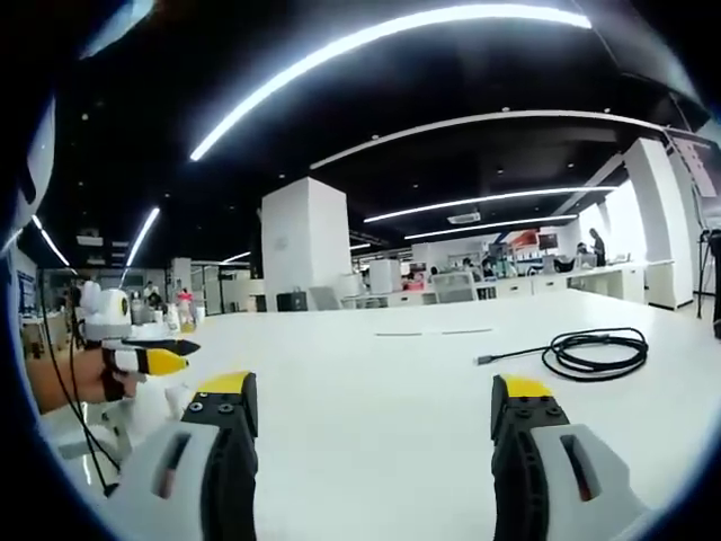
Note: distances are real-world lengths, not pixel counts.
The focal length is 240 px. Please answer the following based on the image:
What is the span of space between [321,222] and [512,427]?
362.2 cm

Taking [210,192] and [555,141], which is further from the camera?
[210,192]

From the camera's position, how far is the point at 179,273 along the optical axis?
4.819 meters

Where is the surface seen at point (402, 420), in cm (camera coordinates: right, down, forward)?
(2.8, 14.1, 19.7)

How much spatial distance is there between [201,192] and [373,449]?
14.530 ft

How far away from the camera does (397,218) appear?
5.352m

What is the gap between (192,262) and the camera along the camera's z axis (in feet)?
17.016

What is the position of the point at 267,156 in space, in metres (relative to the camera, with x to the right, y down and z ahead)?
(-1.459, -1.632, 2.754)

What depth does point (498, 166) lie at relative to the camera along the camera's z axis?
134.68 inches

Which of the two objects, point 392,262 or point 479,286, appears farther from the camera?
point 392,262

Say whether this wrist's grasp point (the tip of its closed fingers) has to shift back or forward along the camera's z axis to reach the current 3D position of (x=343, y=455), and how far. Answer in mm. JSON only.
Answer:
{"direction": "forward", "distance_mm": 20}

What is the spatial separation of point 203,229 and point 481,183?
20.002 ft

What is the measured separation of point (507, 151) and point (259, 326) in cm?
394.8

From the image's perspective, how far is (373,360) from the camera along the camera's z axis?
0.405 meters

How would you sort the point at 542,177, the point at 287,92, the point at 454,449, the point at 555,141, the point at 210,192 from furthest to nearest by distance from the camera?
1. the point at 542,177
2. the point at 210,192
3. the point at 555,141
4. the point at 287,92
5. the point at 454,449

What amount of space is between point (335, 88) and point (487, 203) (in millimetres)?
4248

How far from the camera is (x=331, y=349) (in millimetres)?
505

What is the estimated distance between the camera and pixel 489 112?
215.5 cm

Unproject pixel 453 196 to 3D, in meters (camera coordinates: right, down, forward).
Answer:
(1.706, -1.661, 4.694)

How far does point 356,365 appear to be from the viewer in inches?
15.15

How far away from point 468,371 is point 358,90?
2.611 meters

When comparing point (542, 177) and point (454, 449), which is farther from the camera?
point (542, 177)

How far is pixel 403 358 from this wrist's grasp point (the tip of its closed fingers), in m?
0.284

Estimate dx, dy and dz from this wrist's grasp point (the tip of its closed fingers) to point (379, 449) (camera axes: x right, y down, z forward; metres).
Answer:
(-0.007, 0.087, 0.028)

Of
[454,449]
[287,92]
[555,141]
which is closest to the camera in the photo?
[454,449]

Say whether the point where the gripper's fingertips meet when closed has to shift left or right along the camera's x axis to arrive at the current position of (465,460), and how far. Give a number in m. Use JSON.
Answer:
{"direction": "right", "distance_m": 0.055}

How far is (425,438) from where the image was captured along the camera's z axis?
0.530 feet
